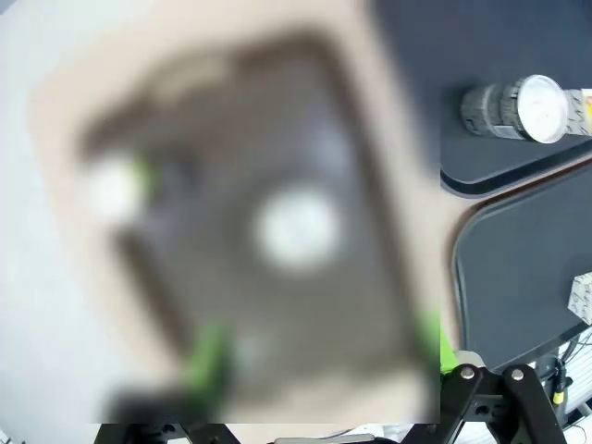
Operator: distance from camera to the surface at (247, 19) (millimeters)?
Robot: Somewhere near 283 mm.
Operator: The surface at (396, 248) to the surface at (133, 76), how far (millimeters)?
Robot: About 335 mm apart.
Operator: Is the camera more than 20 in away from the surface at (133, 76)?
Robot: nope
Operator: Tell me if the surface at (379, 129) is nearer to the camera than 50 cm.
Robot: yep
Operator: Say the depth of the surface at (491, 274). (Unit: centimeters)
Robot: 35.3 cm from the camera.
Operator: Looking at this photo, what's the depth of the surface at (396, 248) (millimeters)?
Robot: The camera is 346 mm from the surface at (396, 248).
